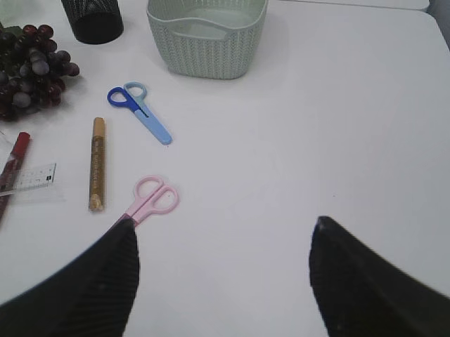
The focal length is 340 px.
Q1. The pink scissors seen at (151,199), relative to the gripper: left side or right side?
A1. left

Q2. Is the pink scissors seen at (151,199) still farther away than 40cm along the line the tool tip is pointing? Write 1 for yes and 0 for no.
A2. 0

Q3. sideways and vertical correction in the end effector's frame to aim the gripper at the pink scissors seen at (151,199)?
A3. 7.4cm left, 12.5cm down

